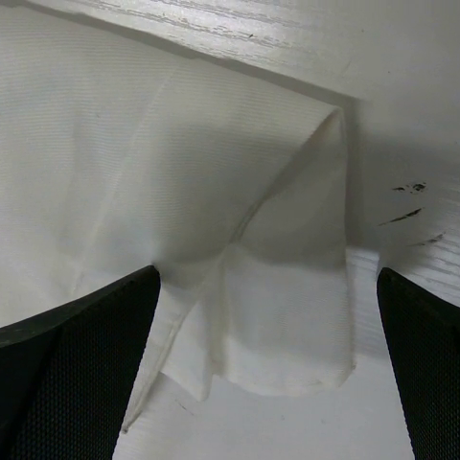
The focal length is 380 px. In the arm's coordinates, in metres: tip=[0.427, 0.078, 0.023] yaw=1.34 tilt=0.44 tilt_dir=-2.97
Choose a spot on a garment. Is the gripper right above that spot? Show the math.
Garment: pixel (125, 155)
Going straight down, the gripper lands at: (271, 265)
Offset right in the picture ≈ -0.054 m
Offset up in the picture ≈ 0.045 m
Picture right, in the arm's axes = (cos(yaw), sin(yaw)) = (cos(1.34), sin(1.34)) = (0.229, 0.973)
Picture up, in the arm's axes = (-sin(yaw), cos(yaw)) = (-0.973, 0.229)
Move = offset right * picture right + offset up * picture up = -0.054 * (0.229, 0.973) + 0.045 * (-0.973, 0.229) = (-0.056, -0.042) m
New position = tip + move = (0.427, 0.078) + (-0.056, -0.042) = (0.371, 0.036) m
Length of the move = sqrt((-0.056)^2 + (-0.042)^2) = 0.070 m
Lined up (within 0.02 m)? 0.070 >= 0.02, so no
